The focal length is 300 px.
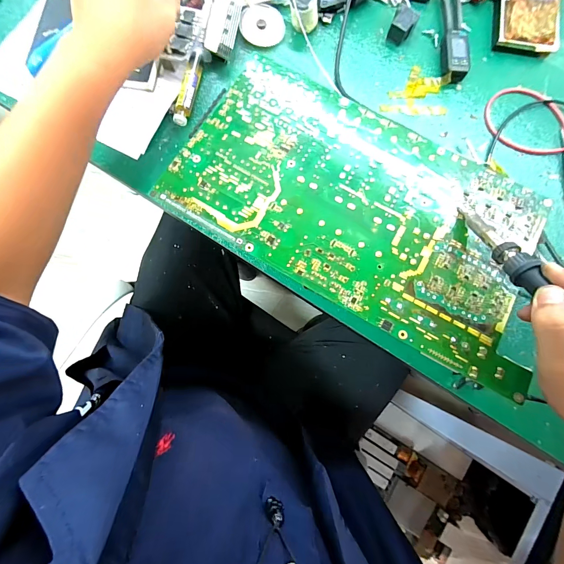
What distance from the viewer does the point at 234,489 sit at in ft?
0.662

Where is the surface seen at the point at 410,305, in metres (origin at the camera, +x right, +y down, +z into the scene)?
(0.113, 0.020, 0.262)

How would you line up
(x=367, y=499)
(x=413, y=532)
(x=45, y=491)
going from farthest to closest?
(x=413, y=532)
(x=367, y=499)
(x=45, y=491)

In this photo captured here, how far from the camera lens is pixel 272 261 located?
274mm

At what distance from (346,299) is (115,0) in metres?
0.312

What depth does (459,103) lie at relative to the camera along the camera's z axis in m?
0.358

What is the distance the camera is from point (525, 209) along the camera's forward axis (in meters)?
0.288

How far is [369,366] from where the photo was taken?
0.493m

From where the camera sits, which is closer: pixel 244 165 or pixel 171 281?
pixel 244 165

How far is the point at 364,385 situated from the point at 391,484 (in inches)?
20.35

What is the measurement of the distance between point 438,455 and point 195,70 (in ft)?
3.317

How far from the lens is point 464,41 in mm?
351

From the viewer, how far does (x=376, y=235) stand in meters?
0.279

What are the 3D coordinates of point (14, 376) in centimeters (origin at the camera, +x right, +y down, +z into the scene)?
(-16.7, 5.9, 18.6)

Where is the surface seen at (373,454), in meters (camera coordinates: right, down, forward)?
(0.249, 0.466, 0.811)

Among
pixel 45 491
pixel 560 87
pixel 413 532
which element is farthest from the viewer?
pixel 413 532

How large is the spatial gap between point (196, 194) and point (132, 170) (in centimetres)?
11.1

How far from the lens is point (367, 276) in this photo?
0.886 feet

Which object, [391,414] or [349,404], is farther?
[391,414]

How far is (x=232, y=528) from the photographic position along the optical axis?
0.573ft

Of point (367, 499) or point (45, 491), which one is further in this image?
point (367, 499)

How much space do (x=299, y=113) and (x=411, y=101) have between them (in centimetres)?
15.1

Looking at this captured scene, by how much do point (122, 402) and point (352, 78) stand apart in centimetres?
41.0
